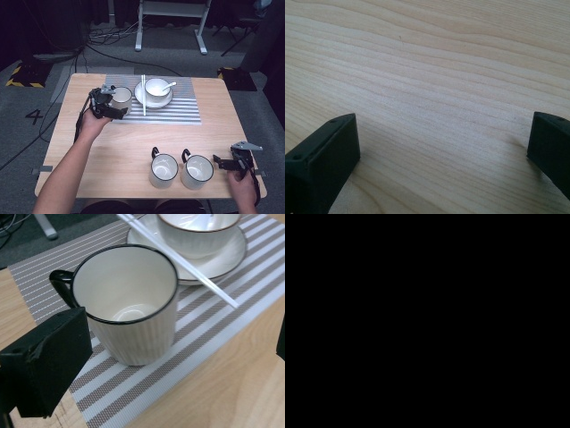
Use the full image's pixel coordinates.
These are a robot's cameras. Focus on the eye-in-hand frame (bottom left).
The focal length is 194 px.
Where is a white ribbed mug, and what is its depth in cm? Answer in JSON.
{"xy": [130, 325], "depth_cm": 13.7}
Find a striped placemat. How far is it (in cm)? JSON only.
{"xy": [268, 263], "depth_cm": 31.0}
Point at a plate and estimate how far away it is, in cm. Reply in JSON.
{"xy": [224, 258], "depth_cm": 30.0}
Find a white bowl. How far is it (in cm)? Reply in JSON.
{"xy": [197, 231], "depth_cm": 22.9}
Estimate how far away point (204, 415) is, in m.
0.194
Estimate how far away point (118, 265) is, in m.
0.197
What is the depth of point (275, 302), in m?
0.268
